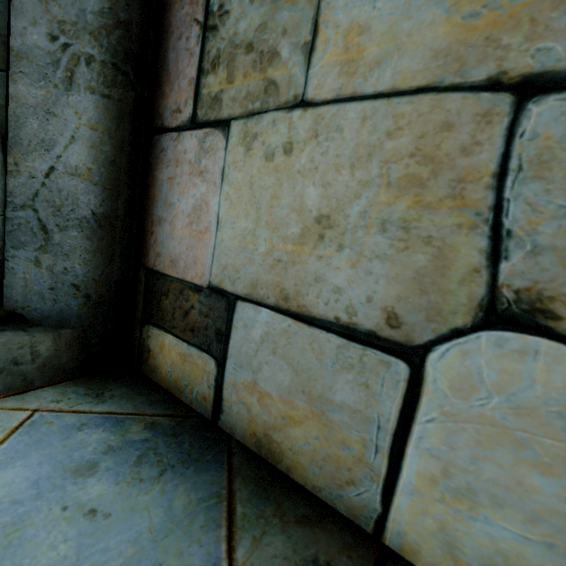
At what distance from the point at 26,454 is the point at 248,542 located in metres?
0.48

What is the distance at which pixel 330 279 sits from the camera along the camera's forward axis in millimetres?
554

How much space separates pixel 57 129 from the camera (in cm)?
77

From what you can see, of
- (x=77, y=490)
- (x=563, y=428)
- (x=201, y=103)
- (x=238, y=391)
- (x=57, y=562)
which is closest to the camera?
(x=563, y=428)

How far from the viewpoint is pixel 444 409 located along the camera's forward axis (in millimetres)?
447

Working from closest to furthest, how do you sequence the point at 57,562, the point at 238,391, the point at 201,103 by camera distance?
the point at 57,562, the point at 238,391, the point at 201,103

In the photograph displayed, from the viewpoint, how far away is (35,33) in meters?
0.73

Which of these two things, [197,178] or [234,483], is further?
[197,178]

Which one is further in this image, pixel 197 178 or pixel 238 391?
pixel 197 178

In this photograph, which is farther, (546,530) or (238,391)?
(238,391)

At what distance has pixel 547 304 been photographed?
376mm

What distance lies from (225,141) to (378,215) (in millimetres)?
446

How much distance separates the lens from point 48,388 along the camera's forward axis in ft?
2.59

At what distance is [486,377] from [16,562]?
0.72 metres

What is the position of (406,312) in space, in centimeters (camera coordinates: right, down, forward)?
(21, 5, 48)

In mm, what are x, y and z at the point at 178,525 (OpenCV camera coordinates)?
(-178, 412, 480)

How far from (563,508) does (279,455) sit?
0.47 metres

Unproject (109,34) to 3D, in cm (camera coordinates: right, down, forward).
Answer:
(-46, -66, 76)

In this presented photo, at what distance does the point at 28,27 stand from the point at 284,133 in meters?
0.74

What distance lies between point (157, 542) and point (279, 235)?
576mm

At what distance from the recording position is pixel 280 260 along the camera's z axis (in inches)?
24.4

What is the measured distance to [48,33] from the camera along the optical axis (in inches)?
28.9

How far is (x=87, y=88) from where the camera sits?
0.77 m
